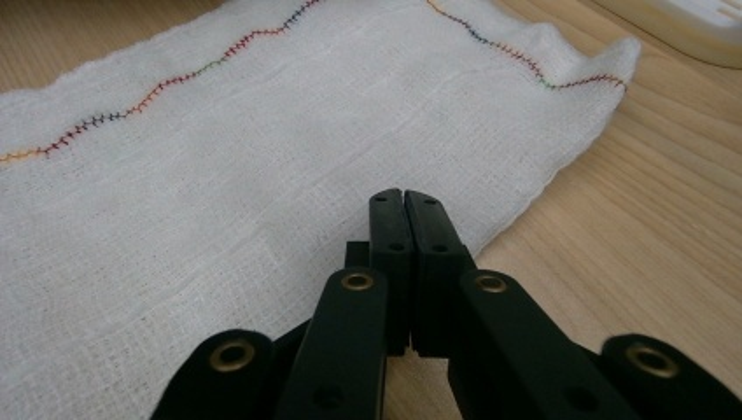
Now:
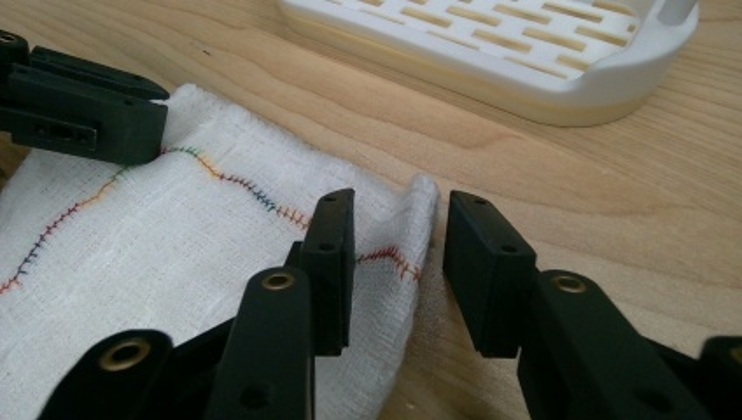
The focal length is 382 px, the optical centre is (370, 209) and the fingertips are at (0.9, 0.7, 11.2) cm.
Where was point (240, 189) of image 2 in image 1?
[459, 26]
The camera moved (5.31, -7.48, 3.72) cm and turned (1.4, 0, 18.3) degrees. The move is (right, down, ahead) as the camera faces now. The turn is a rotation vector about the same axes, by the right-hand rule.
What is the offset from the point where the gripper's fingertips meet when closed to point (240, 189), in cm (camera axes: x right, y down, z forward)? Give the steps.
In image 1: (459, 26)
Lens distortion: small
Without the rotation = (459, 26) rotated by (-1.4, 0, -18.3) degrees = (398, 19)
Shift in y = 19 − 189 = -170 px
Pixels from centre = 19 − 209 = -190 px
Depth = (focal length × move down − pixels from centre × move ahead) ÷ shift = (382 × (-7.48) − (-190) × 3.72) ÷ (-170) = (-2857.36 − (-706.8)) ÷ (-170) = -2150.56 ÷ (-170) = 12.7 cm
Right of the camera = (x − centre x) × depth ÷ focal length = (240 − 370) × 12.7 ÷ 382 = -4.3 cm
Down from the camera = (y − centre y) × depth ÷ focal length = (189 − 209) × 12.7 ÷ 382 = -0.7 cm
Offset = (right, down, depth) − fingertips = (-4.3, -0.7, 12.7) − (0.9, 0.7, 11.2) = (-5.2, -1.4, 1.5) cm
Between the fingers? no
